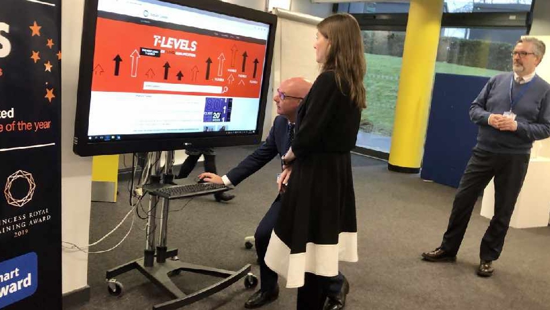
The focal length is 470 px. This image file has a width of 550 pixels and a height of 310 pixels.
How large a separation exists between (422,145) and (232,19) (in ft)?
15.9

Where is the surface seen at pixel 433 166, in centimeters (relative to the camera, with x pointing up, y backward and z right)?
(-14, -598, 201)

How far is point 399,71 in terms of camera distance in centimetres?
726

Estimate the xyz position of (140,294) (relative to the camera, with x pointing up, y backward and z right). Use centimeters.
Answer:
(-74, -249, -71)

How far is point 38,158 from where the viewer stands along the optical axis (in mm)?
1750

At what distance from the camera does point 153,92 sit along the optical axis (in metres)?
2.01

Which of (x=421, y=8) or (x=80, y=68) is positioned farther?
(x=421, y=8)

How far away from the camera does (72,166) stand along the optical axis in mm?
2109

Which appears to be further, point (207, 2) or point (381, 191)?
point (381, 191)

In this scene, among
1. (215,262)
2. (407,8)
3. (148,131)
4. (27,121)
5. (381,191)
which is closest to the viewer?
(27,121)

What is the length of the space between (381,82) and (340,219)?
5.93 metres

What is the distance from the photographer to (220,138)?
233 centimetres

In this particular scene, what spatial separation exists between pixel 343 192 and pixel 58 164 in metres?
1.13

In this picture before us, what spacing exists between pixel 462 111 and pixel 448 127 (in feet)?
0.85

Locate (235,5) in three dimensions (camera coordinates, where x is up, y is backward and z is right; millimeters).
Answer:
(683, -2156, -182)

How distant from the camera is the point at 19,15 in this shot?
1604mm

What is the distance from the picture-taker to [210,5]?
2.06 meters

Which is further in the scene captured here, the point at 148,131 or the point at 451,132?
the point at 451,132

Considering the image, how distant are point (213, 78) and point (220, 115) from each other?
20 cm

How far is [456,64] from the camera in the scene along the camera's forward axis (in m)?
6.59

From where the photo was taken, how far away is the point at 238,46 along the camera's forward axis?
7.34ft

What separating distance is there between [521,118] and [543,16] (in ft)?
10.2

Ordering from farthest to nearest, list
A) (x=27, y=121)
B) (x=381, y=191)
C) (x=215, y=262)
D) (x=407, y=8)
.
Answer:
(x=407, y=8) → (x=381, y=191) → (x=215, y=262) → (x=27, y=121)
